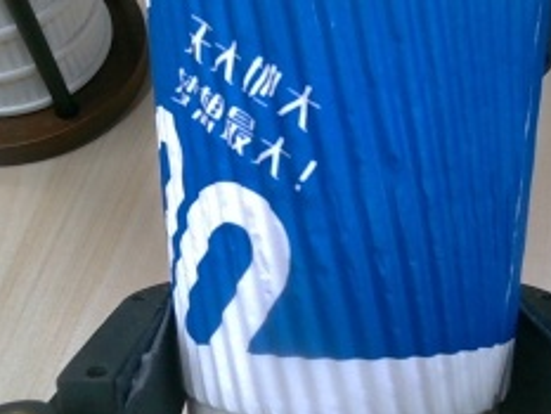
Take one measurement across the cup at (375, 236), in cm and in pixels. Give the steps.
Real span ≈ 4.8 cm
Endpoints: (169, 236), (523, 236)
Span in pixels = 523 − 169 = 354 px
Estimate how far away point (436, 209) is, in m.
0.061
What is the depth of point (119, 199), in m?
0.184
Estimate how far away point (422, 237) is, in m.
0.061
